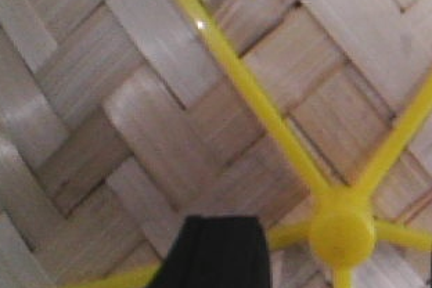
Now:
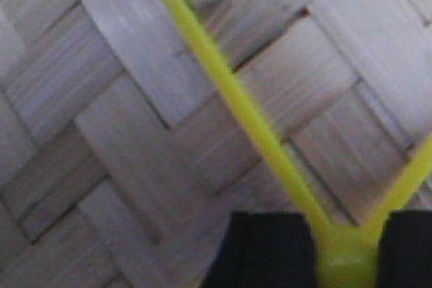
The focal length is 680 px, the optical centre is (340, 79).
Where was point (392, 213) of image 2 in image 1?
moved
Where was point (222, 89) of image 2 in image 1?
moved
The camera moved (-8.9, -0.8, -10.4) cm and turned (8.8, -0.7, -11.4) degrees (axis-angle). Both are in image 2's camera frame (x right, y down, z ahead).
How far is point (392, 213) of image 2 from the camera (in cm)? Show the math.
Match in image 1: it moved, so can't triangulate
Depth by eye ≈ 11.3 cm
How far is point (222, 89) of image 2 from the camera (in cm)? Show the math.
Match in image 1: it moved, so can't triangulate
Depth by eye ≈ 13.1 cm
